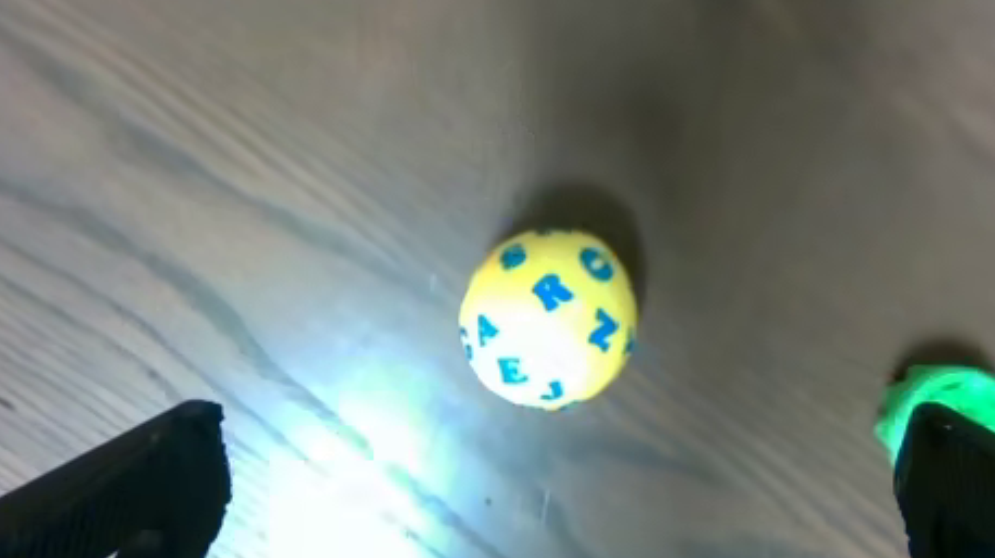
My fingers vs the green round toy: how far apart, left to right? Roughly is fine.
Right 170mm
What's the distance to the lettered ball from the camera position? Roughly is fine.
238mm
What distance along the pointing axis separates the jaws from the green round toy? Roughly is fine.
150mm
